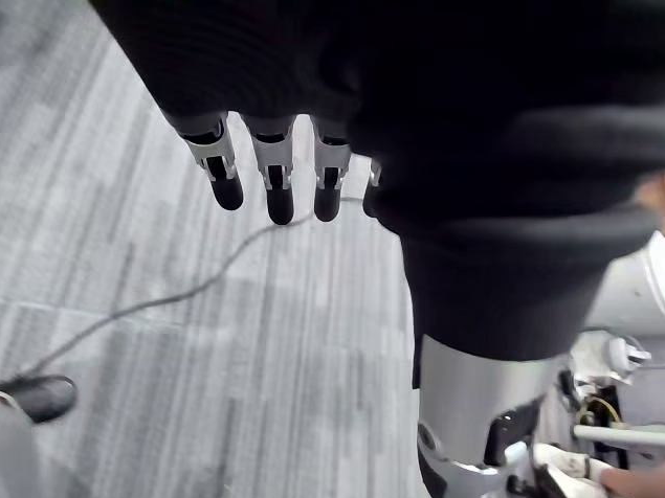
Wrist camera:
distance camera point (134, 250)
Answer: approximately 0.572 m
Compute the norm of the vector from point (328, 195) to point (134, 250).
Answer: approximately 0.533 m
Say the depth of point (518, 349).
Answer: approximately 0.107 m
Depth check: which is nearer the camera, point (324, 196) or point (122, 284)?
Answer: point (324, 196)
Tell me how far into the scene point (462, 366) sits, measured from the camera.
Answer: approximately 0.120 m
